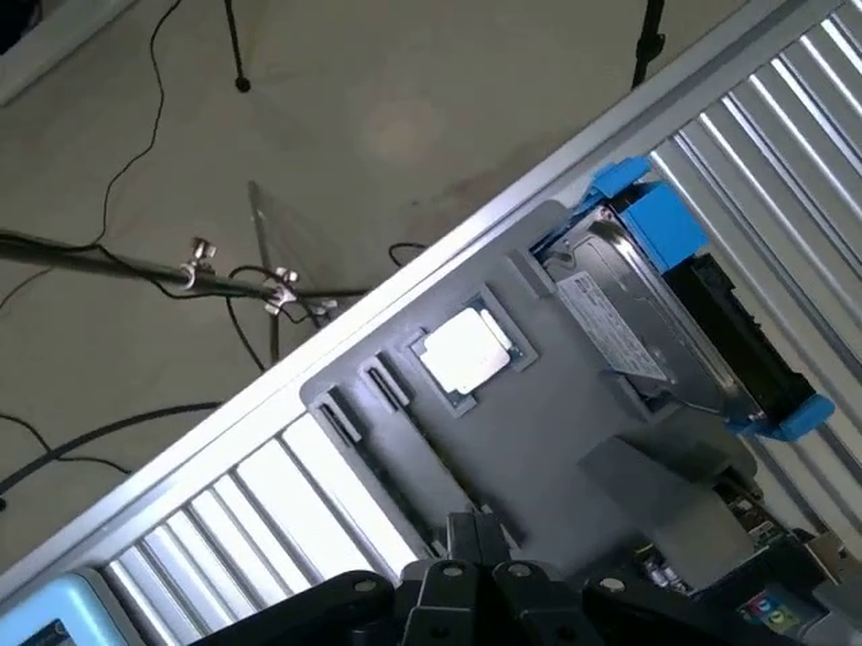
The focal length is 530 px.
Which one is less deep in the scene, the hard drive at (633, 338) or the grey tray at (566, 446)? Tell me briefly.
Should be the hard drive.
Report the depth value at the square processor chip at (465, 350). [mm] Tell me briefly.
The square processor chip at (465, 350) sits about 321 mm away.
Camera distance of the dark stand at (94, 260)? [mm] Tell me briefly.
The dark stand at (94, 260) sits about 362 mm away.
